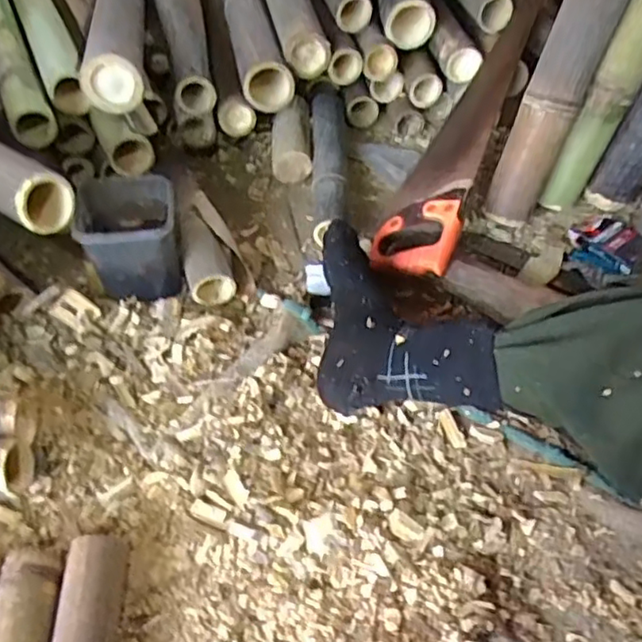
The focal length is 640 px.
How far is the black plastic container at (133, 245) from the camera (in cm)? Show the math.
Endpoints: (126, 177), (126, 299)
Physical size ≈ 15.5 cm
Size in the image = 299 − 177 = 122 px
Distance from the camera = focal length × physical size / size in the image = 640 × 15.5 / 122 = 81.3 cm
